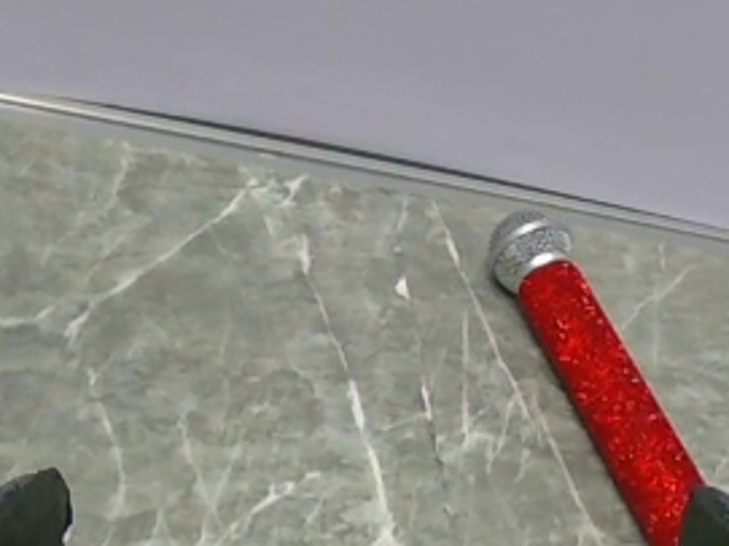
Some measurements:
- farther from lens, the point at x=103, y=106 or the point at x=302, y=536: point at x=103, y=106
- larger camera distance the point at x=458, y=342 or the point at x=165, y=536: point at x=458, y=342
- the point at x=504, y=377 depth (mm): 586
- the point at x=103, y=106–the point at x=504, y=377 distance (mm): 296
